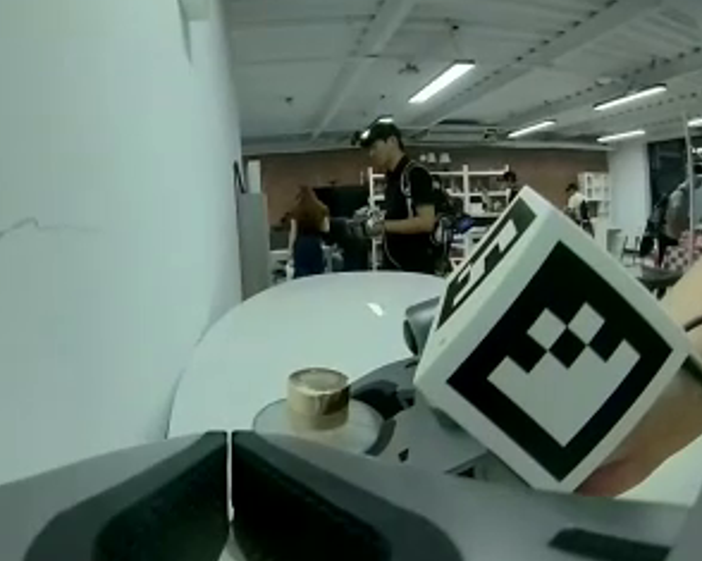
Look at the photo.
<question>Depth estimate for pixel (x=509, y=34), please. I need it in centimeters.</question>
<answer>307.4 centimeters</answer>
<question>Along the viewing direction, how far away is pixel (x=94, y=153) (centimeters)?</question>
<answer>17.8 centimeters</answer>
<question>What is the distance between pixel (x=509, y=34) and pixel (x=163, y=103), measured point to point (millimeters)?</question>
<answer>3852 millimeters</answer>
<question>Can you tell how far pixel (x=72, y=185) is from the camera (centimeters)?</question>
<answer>15.1 centimeters</answer>
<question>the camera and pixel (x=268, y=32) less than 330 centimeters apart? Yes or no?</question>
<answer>yes</answer>
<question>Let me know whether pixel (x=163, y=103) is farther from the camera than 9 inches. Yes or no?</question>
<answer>yes</answer>
